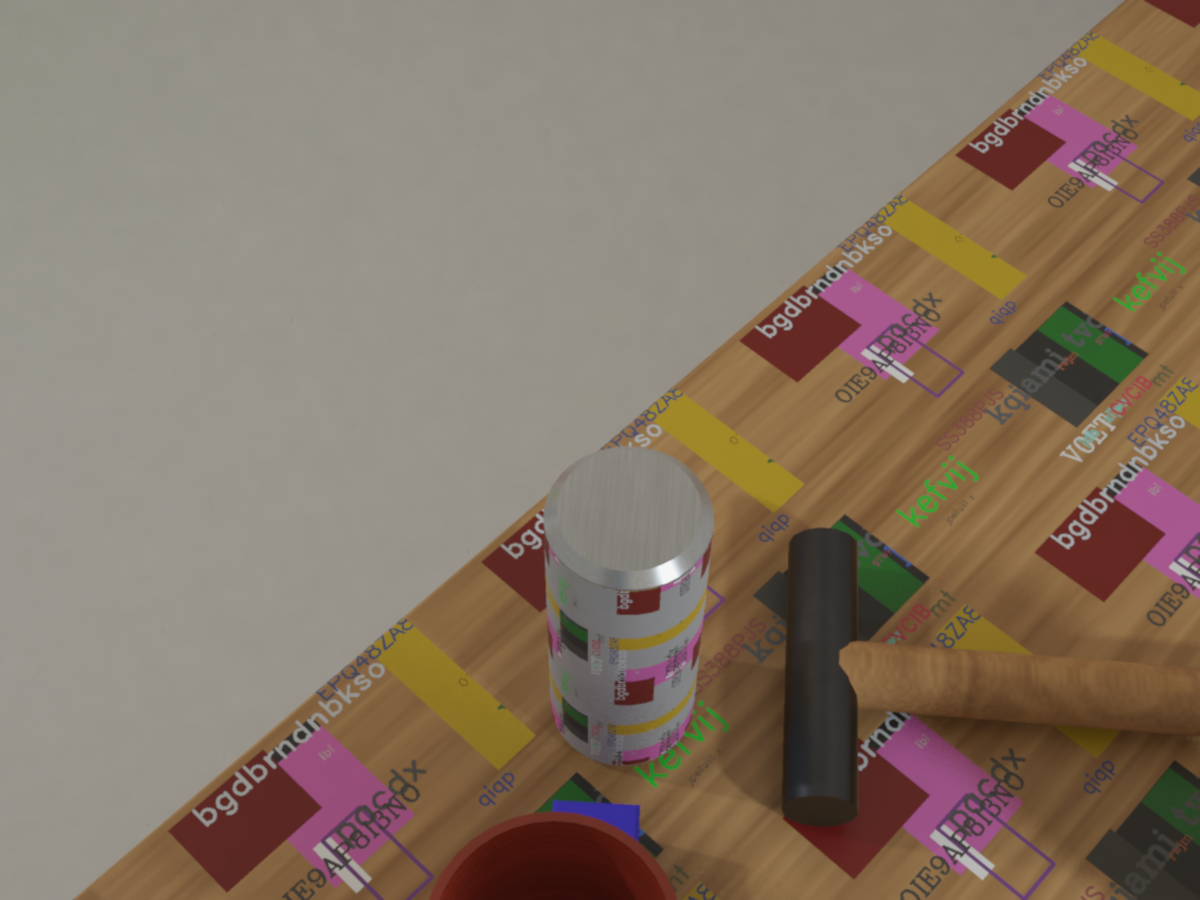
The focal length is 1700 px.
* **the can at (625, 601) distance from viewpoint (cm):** 52.0
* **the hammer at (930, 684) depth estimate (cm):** 61.6
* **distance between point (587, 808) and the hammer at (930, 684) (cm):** 13.4
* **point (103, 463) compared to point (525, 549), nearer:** point (525, 549)
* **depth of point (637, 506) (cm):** 52.7
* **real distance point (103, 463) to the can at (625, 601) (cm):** 132.5
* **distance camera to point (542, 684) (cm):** 64.1
